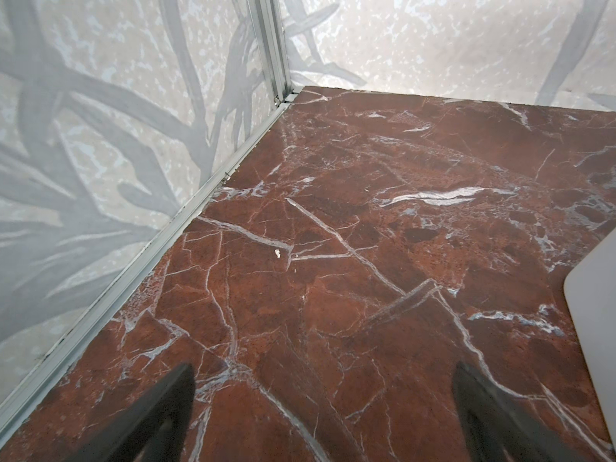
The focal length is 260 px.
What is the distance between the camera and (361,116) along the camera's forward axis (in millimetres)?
338

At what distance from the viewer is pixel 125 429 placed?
0.068 m

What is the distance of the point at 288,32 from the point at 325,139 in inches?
8.18

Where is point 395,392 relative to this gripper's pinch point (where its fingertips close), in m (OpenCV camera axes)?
(0.047, 0.038, 0.055)

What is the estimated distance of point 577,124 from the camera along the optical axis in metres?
0.275

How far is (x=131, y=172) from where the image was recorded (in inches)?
11.12

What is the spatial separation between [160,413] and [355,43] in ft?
1.445

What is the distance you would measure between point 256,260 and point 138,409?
0.485ft

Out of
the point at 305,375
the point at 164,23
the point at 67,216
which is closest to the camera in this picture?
the point at 305,375

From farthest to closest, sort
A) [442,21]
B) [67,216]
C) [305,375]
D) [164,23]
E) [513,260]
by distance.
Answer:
[442,21], [164,23], [67,216], [513,260], [305,375]

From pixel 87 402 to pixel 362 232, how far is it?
0.217 m

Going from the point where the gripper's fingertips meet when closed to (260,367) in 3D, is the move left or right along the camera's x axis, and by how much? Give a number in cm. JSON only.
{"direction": "left", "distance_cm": 3.5}

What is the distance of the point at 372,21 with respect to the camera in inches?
13.70

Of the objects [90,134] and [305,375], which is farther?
[90,134]

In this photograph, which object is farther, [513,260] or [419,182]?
[419,182]

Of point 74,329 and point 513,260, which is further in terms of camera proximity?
point 74,329

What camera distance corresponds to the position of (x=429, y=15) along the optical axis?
31.7 cm

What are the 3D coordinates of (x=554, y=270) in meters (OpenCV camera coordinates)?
(0.181, 0.027, 0.179)

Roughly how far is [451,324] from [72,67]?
1.133ft

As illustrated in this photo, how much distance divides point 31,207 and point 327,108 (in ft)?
1.047

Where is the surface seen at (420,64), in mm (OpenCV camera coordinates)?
(160, -220, 356)

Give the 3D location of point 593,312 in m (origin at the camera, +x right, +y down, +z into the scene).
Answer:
(0.167, 0.045, 0.141)

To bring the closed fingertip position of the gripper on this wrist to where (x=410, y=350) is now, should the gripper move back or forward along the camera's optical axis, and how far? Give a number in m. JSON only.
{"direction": "forward", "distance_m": 0.068}

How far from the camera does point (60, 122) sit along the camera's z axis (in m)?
0.224

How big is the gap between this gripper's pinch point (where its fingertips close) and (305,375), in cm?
7.7

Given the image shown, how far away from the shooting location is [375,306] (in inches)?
7.20

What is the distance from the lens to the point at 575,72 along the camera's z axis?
0.966 feet
